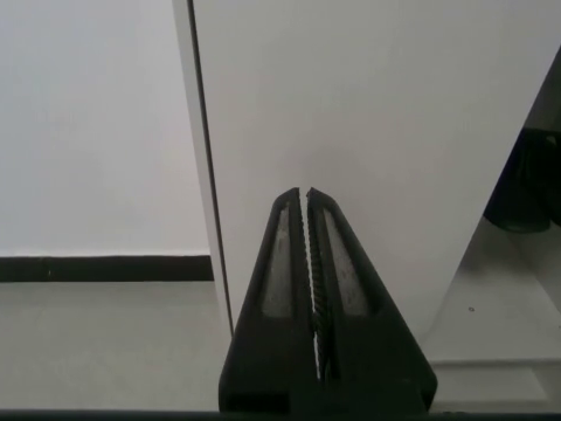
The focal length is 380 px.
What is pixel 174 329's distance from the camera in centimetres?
64.3

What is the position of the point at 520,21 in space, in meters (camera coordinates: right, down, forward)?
(0.137, -0.108, 0.222)

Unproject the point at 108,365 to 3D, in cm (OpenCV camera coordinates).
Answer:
(-27.4, 24.6, 59.8)

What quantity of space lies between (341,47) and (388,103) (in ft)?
0.16

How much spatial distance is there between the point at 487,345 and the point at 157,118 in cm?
53.0

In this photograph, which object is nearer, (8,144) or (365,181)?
(365,181)

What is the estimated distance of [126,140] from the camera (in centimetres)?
53.9

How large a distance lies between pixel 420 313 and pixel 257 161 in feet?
0.84

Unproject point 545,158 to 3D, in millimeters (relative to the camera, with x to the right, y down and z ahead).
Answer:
(299, -59, 439)

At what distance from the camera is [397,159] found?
0.28m

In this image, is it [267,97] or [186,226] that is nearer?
[267,97]

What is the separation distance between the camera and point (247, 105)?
0.24 metres

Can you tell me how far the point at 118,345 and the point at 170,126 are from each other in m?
0.37

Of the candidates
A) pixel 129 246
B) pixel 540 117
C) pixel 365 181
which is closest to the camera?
pixel 365 181

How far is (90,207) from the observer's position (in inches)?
24.05

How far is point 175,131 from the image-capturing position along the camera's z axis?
1.745 ft

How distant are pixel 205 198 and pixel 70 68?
1.077 feet

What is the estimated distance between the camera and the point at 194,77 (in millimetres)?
228

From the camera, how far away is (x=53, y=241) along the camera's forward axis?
2.142ft

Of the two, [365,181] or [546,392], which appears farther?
[546,392]

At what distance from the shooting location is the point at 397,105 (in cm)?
25.0

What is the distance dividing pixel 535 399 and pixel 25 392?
0.77m

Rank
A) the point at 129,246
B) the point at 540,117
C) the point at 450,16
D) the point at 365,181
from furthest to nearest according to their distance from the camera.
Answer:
1. the point at 129,246
2. the point at 540,117
3. the point at 365,181
4. the point at 450,16
